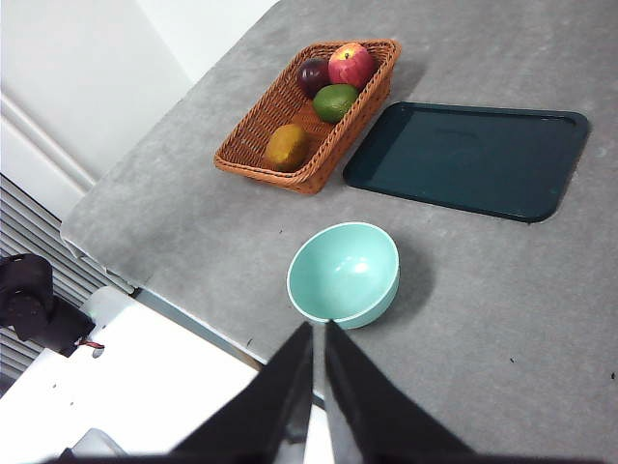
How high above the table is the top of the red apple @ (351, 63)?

It reaches 8.2 cm.

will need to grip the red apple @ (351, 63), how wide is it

About 6.8 cm, judging by the image.

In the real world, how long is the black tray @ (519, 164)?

Best guess, 26.9 cm.

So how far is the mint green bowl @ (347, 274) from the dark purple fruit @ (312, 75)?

That's roughly 34.0 cm.

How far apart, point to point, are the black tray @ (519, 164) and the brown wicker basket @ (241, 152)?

Around 38.9 cm, point to point.

